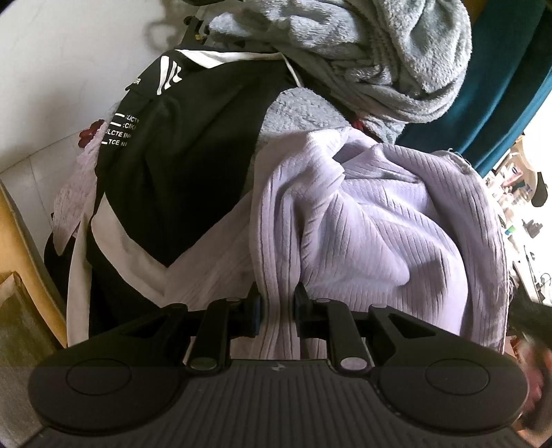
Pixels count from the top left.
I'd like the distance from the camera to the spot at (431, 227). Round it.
13cm
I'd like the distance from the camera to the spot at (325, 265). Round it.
12cm
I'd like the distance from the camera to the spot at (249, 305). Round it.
10cm
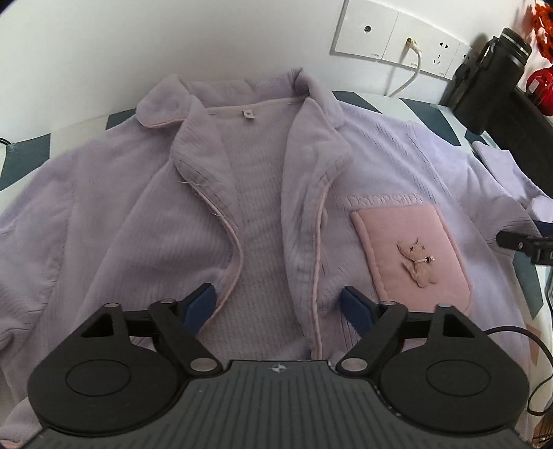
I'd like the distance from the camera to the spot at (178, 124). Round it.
21cm
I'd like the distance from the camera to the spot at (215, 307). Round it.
15cm
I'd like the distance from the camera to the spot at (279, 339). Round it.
15cm
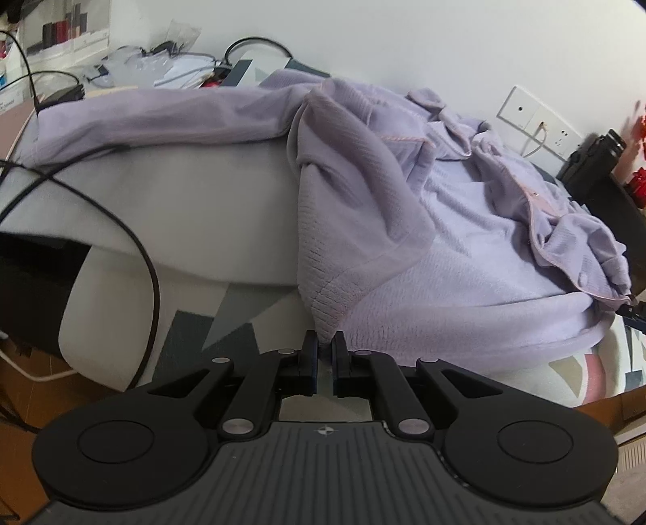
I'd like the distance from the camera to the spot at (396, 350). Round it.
18cm
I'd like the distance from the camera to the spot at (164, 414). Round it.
6cm
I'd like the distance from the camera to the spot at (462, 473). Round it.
4cm
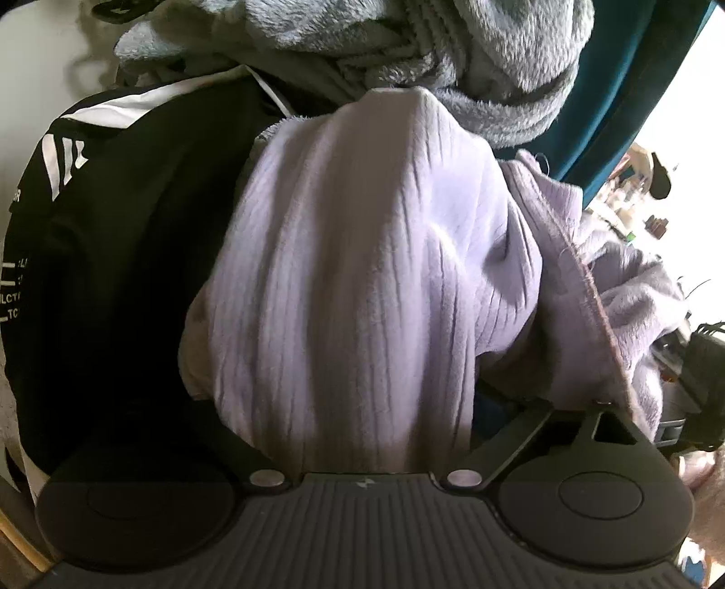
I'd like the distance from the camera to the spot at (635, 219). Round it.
64cm
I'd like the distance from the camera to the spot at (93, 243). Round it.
14cm
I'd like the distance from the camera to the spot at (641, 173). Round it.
63cm
